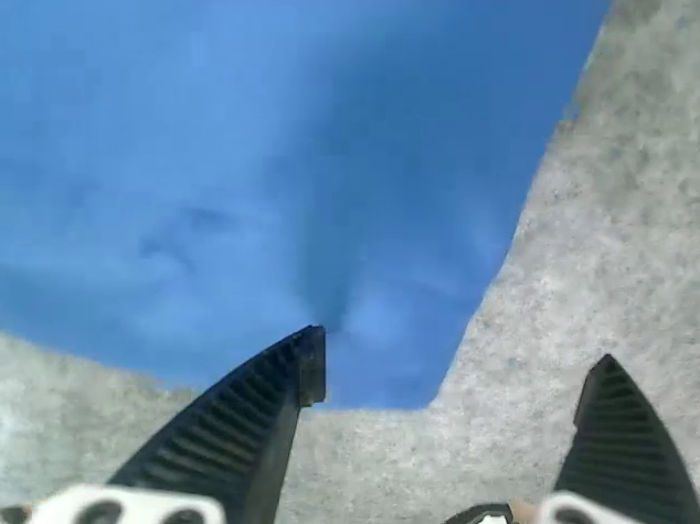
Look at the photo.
Quick check: how far is the point at (442, 288) from the folded blue shirt at (216, 162)? -> 8.0 cm
Quick check: how far is the point at (36, 228) from the point at (475, 274)? -> 13.0 cm
Quick check: how far is the point at (230, 318) from the point at (391, 445)? -> 9.3 cm
Quick check: how far is the point at (72, 342) from the point at (94, 19)? -> 10.3 cm
How far does the folded blue shirt at (216, 162) lie from the point of view of this shot? -> 13.3 cm
Which is the more faraway one, the point at (36, 228) or the point at (72, 342)? -> the point at (72, 342)
